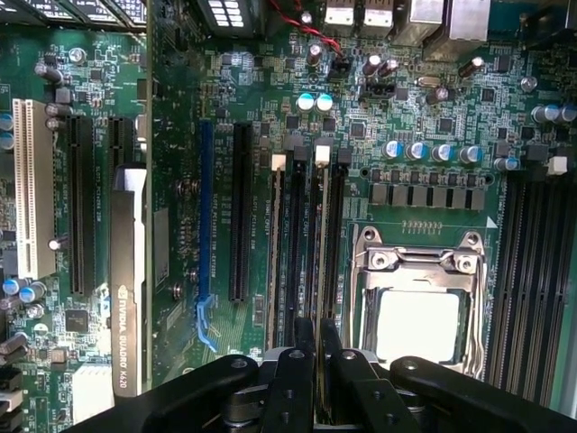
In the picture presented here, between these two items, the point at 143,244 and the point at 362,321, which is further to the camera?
the point at 362,321

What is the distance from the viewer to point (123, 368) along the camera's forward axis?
12.0 cm

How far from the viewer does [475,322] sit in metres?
0.192

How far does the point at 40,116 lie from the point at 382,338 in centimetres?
20.3

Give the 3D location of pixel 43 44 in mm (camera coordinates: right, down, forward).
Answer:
(-121, -87, 173)

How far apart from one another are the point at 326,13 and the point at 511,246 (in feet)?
0.498

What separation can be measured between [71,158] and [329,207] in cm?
12.9

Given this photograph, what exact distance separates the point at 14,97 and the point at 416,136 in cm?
20.4

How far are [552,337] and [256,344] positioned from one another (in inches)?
6.49

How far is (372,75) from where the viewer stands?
0.583 ft

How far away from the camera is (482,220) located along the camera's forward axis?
189mm

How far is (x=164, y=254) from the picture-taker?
128 mm

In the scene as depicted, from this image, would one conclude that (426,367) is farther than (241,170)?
No

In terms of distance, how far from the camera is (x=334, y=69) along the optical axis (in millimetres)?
165

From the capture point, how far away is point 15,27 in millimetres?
172

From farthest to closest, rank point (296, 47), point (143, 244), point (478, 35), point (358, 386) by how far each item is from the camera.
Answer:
1. point (296, 47)
2. point (478, 35)
3. point (143, 244)
4. point (358, 386)

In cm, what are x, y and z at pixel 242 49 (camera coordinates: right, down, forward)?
(-2.3, -8.6, 17.7)

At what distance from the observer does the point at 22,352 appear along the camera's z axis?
0.618ft

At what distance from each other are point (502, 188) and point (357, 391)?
0.153 metres

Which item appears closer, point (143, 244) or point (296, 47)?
point (143, 244)

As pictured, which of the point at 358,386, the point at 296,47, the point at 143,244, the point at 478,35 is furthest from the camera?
the point at 296,47

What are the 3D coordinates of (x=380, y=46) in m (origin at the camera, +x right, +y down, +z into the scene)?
(0.046, -0.088, 0.177)

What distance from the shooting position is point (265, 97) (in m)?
0.179
